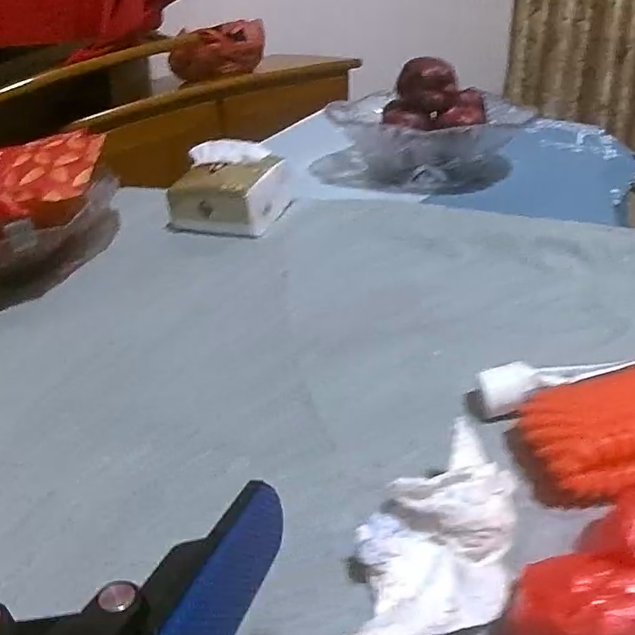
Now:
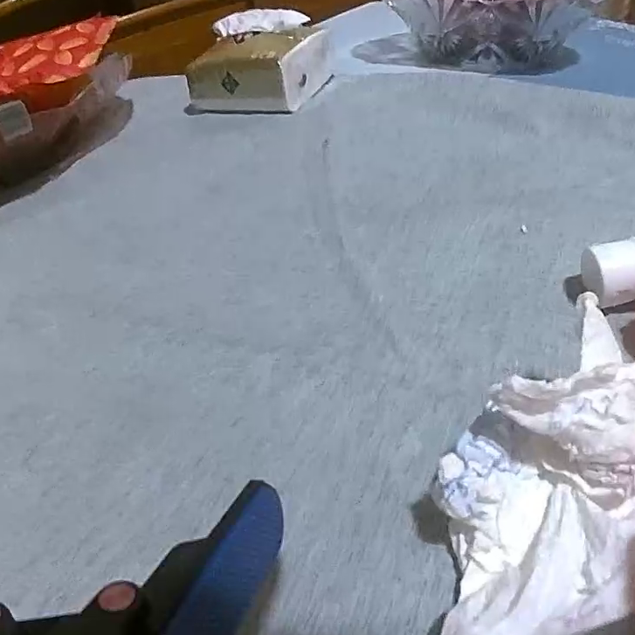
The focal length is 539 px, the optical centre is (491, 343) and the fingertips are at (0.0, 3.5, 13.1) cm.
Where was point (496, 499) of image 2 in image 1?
[395, 554]
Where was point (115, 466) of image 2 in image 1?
[127, 541]
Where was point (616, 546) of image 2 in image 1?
[471, 584]
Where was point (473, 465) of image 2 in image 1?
[380, 531]
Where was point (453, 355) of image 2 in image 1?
[376, 456]
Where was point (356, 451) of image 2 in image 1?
[307, 525]
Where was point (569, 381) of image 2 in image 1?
[439, 478]
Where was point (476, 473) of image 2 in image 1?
[381, 537]
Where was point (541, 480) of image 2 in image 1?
[430, 542]
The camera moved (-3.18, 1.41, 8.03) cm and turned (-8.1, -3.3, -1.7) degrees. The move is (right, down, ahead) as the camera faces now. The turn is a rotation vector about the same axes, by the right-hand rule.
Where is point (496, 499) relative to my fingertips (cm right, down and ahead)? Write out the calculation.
In image 1: (395, 554)
Lens distortion: too large to triangulate
Depth ≈ 13.9 cm
Right of the camera = (x - centre x) * depth / focal length = (496 - 491) * 13.9 / 539 = 0.1 cm
Down from the camera = (y - centre y) * depth / focal length = (499 - 343) * 13.9 / 539 = 4.0 cm
Offset = (right, down, depth) - fingertips = (0.1, 4.0, 13.9) - (0.0, 3.5, 13.1) = (0.1, 0.5, 0.8) cm
If I closed now, would that point be between the fingertips? maybe
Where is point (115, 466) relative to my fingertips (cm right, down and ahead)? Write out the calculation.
In image 1: (127, 541)
Lens distortion: too large to triangulate
Depth ≈ 15.7 cm
Right of the camera ≈ -13.7 cm
Down from the camera ≈ 4.5 cm
Offset = (right, down, depth) - fingertips = (-13.7, 4.5, 15.7) - (0.0, 3.5, 13.1) = (-13.7, 1.0, 2.6) cm
If I closed now, would that point be between the fingertips? no
